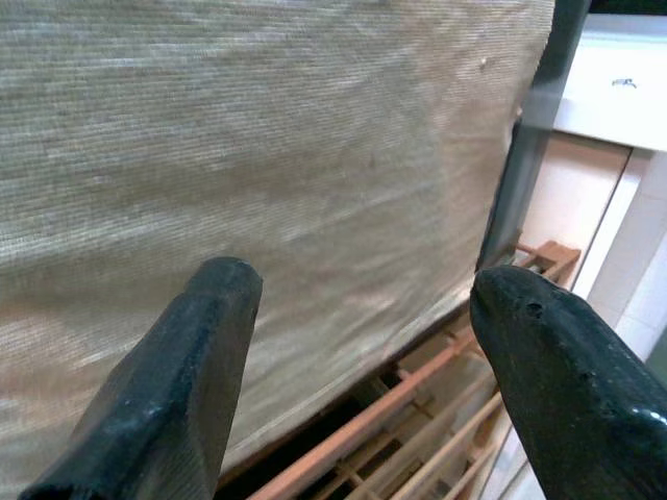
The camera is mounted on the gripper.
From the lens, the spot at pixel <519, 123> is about 0.295 m away.
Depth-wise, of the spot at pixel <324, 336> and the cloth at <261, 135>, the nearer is the cloth at <261, 135>.
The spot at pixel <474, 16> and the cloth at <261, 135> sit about 0.133 m from each other.
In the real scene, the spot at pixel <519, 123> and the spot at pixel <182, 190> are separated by 0.250 m, point to point.
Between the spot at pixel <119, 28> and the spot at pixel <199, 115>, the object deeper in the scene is the spot at pixel <199, 115>.
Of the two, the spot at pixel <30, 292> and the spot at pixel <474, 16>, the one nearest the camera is the spot at pixel <30, 292>.
